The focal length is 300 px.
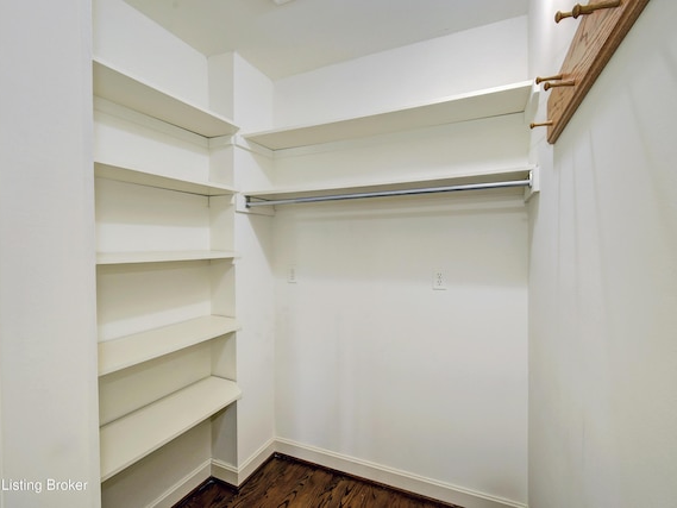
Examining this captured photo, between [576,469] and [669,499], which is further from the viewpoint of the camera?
[576,469]

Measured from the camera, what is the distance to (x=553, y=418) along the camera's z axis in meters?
1.15

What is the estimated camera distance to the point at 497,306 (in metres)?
1.76

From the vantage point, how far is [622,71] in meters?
0.58

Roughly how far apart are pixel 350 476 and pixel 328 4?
2.86 meters

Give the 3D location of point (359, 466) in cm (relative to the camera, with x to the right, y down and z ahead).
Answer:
(14, 145, 208)

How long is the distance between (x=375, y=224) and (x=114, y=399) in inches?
68.9

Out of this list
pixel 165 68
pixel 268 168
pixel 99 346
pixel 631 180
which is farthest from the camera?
pixel 268 168

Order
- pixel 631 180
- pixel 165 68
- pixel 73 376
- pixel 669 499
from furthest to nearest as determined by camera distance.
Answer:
pixel 165 68 > pixel 73 376 > pixel 631 180 > pixel 669 499

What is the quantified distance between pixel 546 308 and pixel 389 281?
911mm

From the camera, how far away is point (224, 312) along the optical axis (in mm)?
2009

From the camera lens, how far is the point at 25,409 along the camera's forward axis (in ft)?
2.26

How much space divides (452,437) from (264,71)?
8.92ft

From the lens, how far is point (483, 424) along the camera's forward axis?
5.90ft

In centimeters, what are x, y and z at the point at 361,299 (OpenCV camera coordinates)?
(15, 31, 209)

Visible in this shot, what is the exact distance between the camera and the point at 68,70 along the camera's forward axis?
820 millimetres

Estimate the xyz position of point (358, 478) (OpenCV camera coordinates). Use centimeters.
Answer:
(13, 152, 206)

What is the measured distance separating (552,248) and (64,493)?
1.71 meters

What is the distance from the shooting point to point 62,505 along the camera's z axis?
83 centimetres

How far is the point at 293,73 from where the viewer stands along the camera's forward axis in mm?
2190

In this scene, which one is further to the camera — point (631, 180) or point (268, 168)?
point (268, 168)

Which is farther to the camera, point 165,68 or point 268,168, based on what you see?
point 268,168

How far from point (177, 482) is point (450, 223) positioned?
2.30 metres
